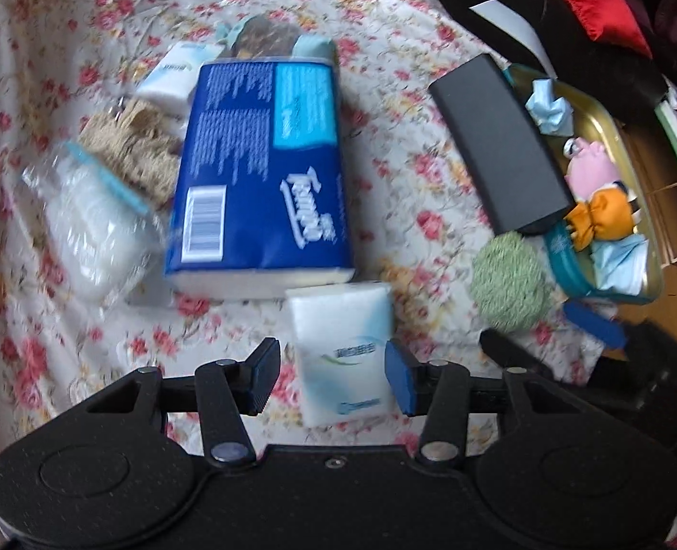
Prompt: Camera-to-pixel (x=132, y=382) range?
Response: About 8.1 cm.

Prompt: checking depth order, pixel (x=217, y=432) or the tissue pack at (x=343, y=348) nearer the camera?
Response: Pixel (x=217, y=432).

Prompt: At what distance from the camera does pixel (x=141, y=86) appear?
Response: About 21.8 cm.

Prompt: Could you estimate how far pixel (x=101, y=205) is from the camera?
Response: About 15.7 cm.

